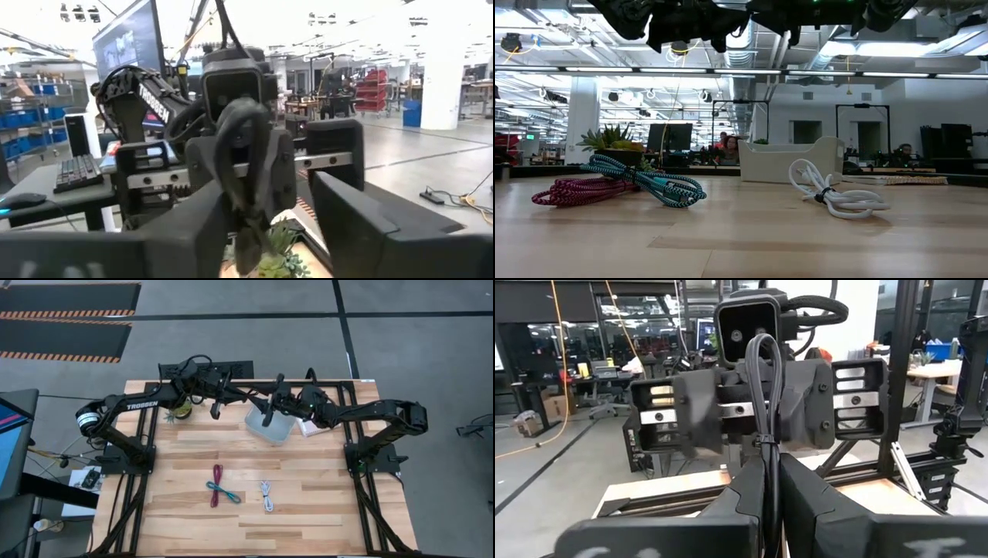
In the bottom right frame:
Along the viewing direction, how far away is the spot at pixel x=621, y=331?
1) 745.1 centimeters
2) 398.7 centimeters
2
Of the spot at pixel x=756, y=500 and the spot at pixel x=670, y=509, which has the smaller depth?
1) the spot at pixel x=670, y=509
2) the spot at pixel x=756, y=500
2
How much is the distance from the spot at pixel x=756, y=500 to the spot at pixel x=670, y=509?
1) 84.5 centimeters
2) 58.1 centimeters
2
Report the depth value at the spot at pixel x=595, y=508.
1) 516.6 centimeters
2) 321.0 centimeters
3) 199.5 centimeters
3
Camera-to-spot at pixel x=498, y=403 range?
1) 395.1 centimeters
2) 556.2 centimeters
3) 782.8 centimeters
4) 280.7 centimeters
1
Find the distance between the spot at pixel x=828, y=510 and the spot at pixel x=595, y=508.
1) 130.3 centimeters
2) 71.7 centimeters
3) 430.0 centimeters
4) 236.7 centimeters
4
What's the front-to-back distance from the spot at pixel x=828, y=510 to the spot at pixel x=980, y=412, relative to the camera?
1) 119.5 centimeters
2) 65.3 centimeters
2
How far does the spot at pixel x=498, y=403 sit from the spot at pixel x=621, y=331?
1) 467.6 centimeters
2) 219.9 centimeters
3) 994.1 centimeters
2
